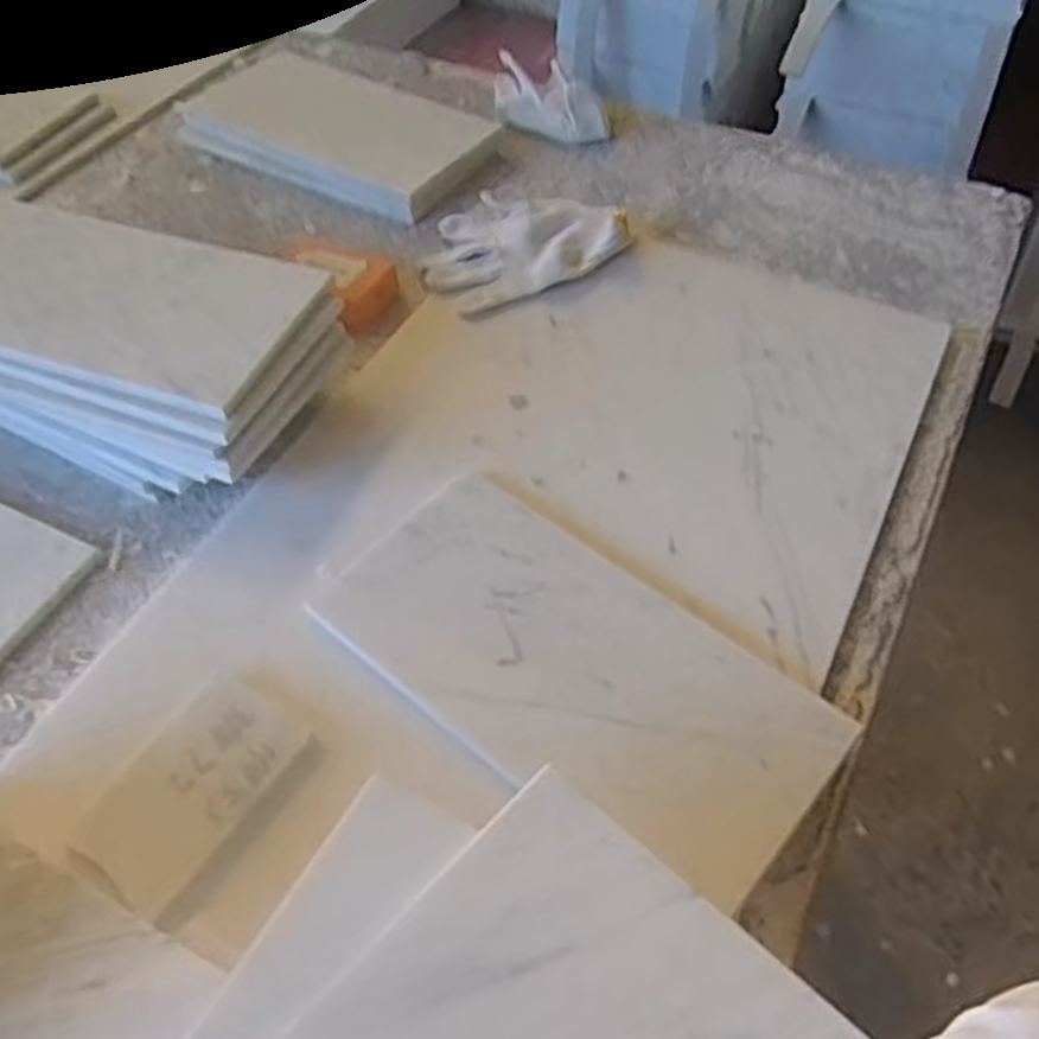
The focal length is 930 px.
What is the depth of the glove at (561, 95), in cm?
96.4
